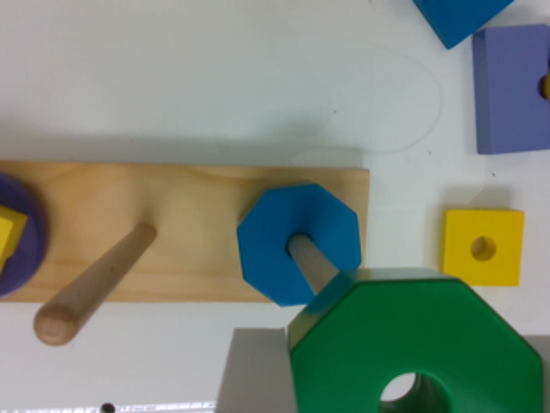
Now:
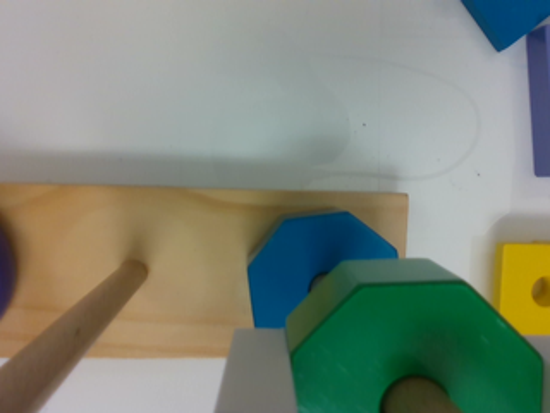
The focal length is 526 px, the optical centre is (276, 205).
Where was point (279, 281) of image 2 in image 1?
[262, 240]
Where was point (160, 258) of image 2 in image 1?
[166, 222]
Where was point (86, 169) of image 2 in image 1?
[103, 148]
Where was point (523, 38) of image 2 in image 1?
[469, 38]
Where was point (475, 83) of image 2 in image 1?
[428, 75]
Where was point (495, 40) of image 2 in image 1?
[445, 39]
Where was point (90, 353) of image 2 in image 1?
[110, 299]
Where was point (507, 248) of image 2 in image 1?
[451, 213]
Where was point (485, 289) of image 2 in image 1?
[433, 248]
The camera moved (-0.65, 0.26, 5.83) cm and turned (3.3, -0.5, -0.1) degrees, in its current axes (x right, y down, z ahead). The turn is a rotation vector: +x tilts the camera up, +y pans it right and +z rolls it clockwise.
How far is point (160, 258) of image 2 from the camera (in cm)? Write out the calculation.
Same point in image 1: (166, 222)
Lens distortion: small
Without the rotation = (166, 222) rotated by (-3.3, 0.5, 0.1) degrees = (170, 252)
Shift in x = 170 - 160 = 10 px
Pixels from centre = 170 - 276 = -106 px
Depth = (focal length * move right - pixels from centre * move ahead) / shift = (526 * (-0.65) - (-106) * 5.83) / 10 = (-341.9 - (-617.98)) / 10 = 276.08 / 10 = 27.6 cm
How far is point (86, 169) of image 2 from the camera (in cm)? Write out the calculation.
Same point in image 1: (103, 148)
Lens distortion: small
Without the rotation = (103, 148) rotated by (-3.3, 0.5, 0.1) degrees = (109, 178)
Shift in x = 109 - 86 = 23 px
Pixels from centre = 109 - 276 = -167 px
Depth = (focal length * move right - pixels from centre * move ahead) / shift = (526 * (-0.65) - (-167) * 5.83) / 23 = (-341.9 - (-973.61)) / 23 = 631.71 / 23 = 27.5 cm
